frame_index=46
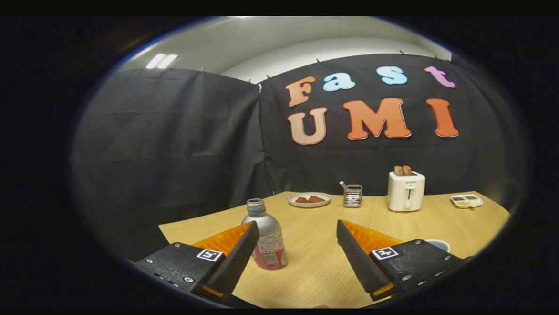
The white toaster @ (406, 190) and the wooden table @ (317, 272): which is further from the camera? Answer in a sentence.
The white toaster sits farther back.
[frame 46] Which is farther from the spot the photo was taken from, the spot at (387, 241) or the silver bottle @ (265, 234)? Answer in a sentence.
The silver bottle @ (265, 234) is the farther one.
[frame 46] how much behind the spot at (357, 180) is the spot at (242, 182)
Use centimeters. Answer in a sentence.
The spot at (242, 182) is farther by 39.9 cm.
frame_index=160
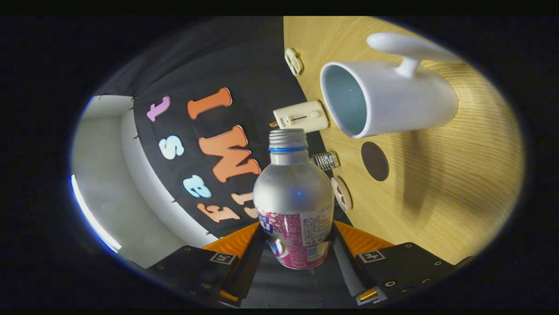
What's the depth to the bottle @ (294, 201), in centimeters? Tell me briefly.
9.8 cm or so.
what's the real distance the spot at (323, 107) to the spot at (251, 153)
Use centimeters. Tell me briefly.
Somewhere around 58.5 cm.
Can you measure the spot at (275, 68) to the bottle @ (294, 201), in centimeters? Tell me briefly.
Straight line: 86.7 cm.
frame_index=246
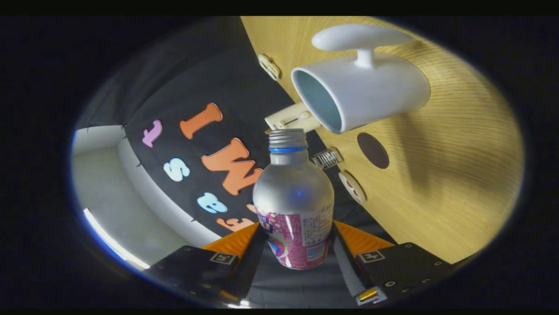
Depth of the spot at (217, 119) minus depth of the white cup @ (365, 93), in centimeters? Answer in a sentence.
The spot at (217, 119) is farther by 74.6 cm.
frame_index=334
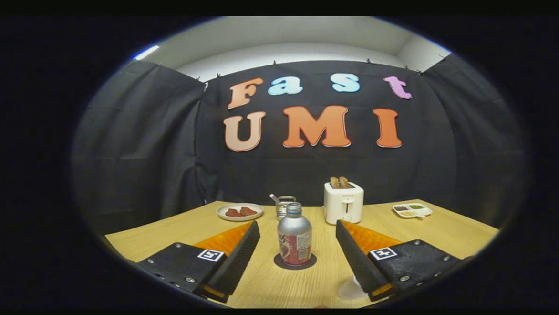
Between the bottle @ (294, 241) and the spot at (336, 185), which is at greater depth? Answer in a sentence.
The spot at (336, 185) is farther.
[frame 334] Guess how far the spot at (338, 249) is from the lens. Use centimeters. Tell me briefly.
33.5 cm, roughly.
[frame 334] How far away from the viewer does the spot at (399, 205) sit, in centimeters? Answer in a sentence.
That's 56.2 cm.
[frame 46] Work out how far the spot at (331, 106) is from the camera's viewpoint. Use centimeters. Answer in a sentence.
The depth is 103.4 cm.
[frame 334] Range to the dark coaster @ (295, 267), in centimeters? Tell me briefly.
Close to 27.7 cm.
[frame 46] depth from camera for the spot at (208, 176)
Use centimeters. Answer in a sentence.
The depth is 111.1 cm.
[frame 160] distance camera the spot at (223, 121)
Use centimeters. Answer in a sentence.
The spot at (223, 121) sits about 85.9 cm away.
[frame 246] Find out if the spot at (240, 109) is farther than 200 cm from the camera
No
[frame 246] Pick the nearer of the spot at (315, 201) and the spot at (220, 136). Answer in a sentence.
The spot at (315, 201) is the nearer one.
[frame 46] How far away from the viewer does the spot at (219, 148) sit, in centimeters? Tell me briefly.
119.8 cm or so.
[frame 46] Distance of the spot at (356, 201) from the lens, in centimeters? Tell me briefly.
About 61.0 cm from the camera.
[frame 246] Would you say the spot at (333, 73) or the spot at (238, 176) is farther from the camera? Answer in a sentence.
The spot at (238, 176), it's more distant.
